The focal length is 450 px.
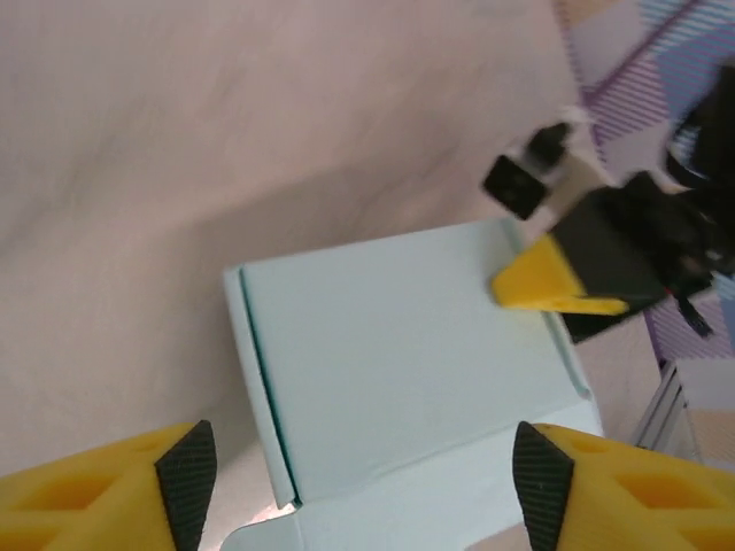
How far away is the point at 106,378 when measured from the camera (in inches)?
7.57

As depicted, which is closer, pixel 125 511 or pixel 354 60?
pixel 125 511

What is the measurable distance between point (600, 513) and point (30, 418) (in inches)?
7.77

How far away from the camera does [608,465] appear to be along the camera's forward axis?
0.230 ft

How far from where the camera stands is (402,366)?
0.203 m

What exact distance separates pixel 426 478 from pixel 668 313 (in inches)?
26.05

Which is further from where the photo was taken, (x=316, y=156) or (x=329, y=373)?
(x=316, y=156)

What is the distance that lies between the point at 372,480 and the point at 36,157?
0.195 m

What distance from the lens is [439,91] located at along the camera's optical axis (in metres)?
0.391

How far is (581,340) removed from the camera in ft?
0.884

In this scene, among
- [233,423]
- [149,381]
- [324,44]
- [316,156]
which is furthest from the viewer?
[324,44]

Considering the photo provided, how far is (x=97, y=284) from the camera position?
19.6cm

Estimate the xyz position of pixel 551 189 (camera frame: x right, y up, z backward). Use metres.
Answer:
(0.119, 0.054, -0.279)

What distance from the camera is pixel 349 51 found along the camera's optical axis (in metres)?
0.325

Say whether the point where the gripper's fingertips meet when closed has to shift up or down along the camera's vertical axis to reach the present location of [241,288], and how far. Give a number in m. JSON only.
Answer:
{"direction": "up", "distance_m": 0.030}

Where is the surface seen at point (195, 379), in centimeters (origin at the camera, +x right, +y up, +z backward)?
(-8.0, -4.9, -21.7)

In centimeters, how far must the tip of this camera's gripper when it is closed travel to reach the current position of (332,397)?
9.9

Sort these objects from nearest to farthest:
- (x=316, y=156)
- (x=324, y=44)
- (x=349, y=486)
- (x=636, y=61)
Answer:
1. (x=349, y=486)
2. (x=316, y=156)
3. (x=324, y=44)
4. (x=636, y=61)

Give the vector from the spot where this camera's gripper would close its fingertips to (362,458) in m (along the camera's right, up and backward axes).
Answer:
(0.000, -0.039, -0.091)

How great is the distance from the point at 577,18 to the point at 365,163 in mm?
543

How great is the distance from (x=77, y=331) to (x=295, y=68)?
203mm

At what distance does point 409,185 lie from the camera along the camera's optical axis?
0.343 meters

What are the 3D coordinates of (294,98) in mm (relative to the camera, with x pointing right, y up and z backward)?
(-42, 113, -285)

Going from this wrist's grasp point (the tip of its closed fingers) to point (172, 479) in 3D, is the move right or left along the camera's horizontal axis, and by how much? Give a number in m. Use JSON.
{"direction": "left", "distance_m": 0.032}

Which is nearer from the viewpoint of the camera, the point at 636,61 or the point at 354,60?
the point at 354,60

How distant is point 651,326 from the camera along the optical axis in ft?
2.306

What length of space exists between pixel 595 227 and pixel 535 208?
0.076 metres
